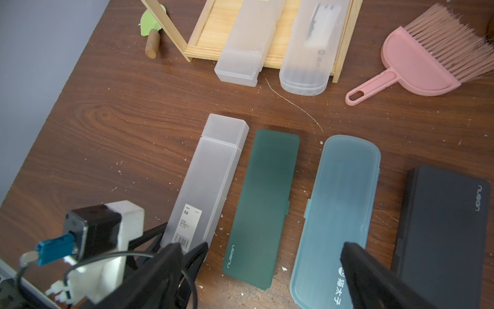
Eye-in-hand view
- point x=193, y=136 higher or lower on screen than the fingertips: Higher
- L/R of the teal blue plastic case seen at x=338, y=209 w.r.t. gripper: Right
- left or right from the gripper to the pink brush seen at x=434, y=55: Right
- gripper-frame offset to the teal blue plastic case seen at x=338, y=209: 4.5 inches right / 3.0 inches down / 4.6 inches forward
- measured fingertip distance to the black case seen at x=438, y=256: 9.1 inches
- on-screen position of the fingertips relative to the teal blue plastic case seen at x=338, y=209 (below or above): Below
